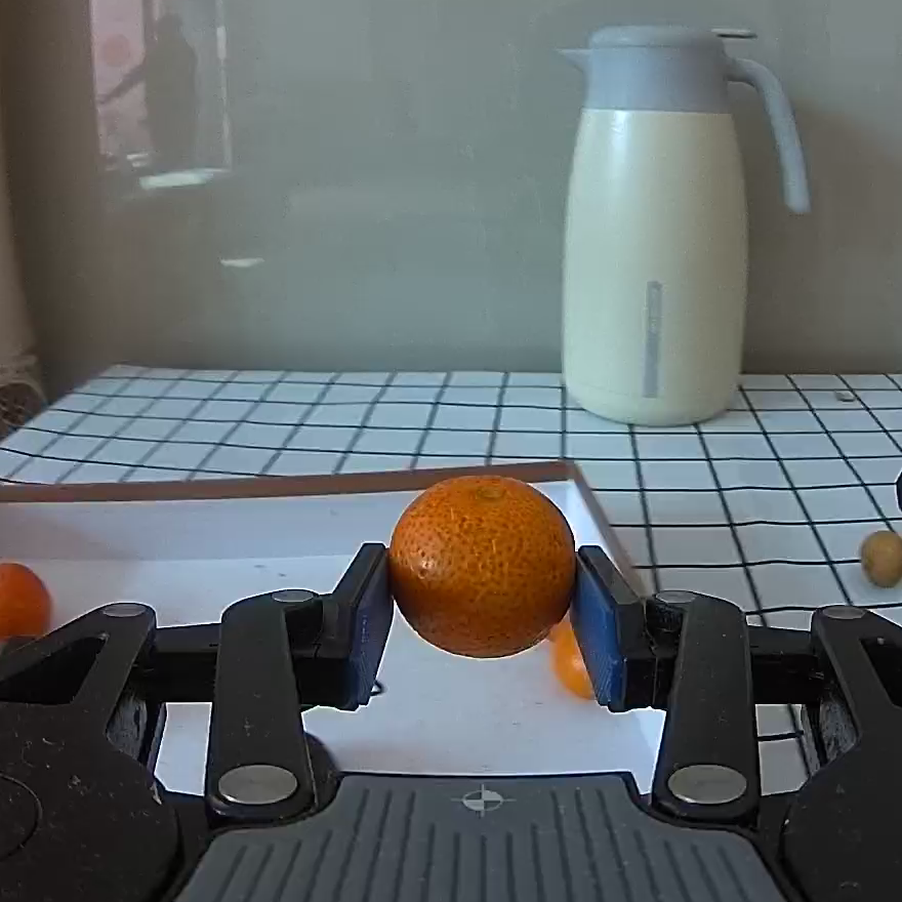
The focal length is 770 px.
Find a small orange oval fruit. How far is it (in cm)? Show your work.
Position in the image: (481, 557)
Edge pixels: (481, 476), (481, 657)
Apparent size = 657 - 476 = 181 px
Real size ≈ 3.4 cm
Depth = focal length × real size / apparent size = 770 × 3.4 / 181 = 14.5 cm
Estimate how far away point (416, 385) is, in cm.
60.8
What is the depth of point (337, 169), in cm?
62.1
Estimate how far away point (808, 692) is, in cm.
9.0
